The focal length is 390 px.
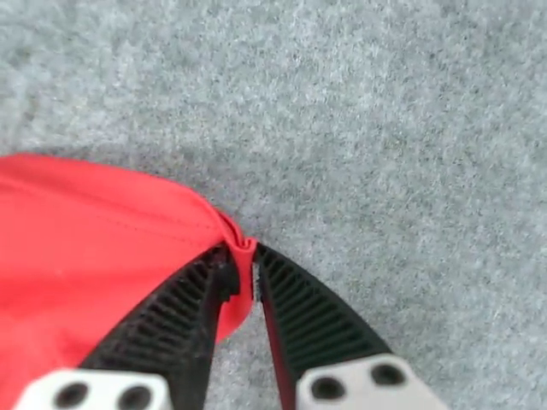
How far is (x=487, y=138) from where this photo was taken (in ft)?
0.530

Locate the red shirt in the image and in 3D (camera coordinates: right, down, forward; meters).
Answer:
(94,238), at (-0.061, 0.014, 0.136)

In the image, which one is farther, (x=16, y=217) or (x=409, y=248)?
(x=409, y=248)

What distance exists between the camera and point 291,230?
0.512 feet

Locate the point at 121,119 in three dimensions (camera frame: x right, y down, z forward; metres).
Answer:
(-0.051, -0.028, 0.137)

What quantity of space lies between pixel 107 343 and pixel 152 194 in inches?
2.35

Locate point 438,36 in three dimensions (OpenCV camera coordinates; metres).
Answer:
(0.065, -0.062, 0.149)

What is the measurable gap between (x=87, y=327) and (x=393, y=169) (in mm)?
131

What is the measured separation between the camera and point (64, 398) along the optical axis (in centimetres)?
7.2

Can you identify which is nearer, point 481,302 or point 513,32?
point 513,32

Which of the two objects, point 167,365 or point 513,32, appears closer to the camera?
point 167,365

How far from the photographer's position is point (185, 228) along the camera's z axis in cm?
13.9

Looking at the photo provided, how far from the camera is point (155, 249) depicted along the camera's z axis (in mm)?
140

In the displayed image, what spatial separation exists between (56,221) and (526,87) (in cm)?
18.8

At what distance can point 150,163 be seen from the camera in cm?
14.2

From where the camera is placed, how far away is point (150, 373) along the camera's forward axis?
0.260ft

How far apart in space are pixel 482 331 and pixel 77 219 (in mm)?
180

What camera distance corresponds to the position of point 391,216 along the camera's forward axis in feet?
0.530
